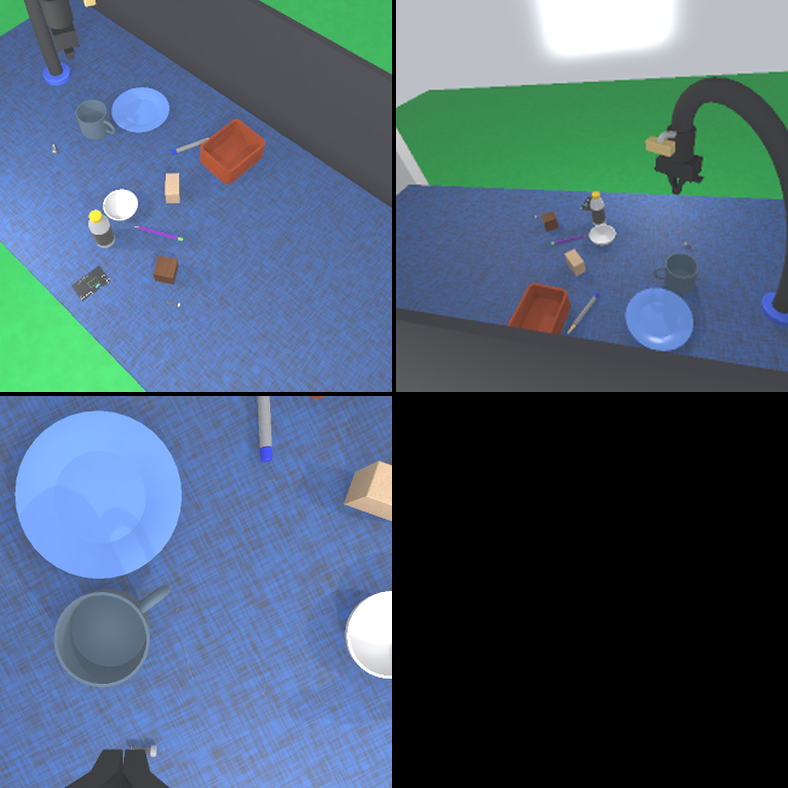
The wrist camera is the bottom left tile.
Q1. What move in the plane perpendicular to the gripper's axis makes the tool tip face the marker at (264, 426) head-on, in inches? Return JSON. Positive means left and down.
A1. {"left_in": -5.3, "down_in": -9.4}

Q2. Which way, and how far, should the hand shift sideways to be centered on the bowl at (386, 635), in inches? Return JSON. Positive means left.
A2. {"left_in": -11.0}

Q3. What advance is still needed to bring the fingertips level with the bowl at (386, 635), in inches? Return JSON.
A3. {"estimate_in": 12.7}

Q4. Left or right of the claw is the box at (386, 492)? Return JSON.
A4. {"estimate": "right"}

